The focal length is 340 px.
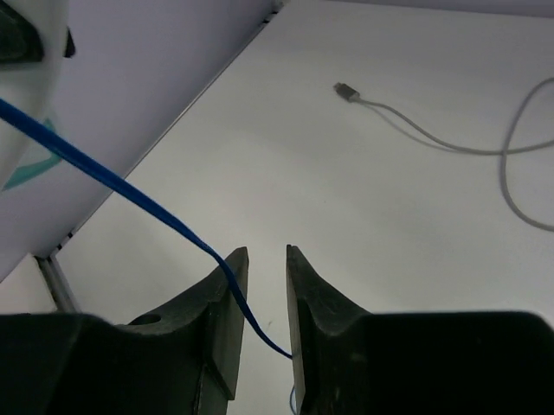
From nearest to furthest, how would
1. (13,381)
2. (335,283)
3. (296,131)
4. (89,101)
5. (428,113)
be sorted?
(13,381)
(335,283)
(428,113)
(296,131)
(89,101)

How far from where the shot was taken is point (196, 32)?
2.235 ft

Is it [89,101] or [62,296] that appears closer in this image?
[62,296]

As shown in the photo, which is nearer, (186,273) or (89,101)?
(186,273)

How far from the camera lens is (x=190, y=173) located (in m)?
0.57

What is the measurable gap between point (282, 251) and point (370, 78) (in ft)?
0.94

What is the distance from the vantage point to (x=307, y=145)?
487 millimetres

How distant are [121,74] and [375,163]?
1.629ft

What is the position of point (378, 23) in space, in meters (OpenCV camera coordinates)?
(0.163, -0.304, 0.553)

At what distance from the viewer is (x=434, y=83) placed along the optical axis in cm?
44.5

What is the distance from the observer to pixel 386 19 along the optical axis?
55.0cm

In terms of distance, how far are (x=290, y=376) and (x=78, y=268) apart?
1.410 ft

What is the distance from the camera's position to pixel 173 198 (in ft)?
1.83

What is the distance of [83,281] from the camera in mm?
555

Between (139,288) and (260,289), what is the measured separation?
200 millimetres

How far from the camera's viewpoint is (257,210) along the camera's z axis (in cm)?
46.9

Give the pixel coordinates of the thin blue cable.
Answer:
(130, 194)

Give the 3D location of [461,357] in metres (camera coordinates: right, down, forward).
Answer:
(0.017, 0.013, 0.031)
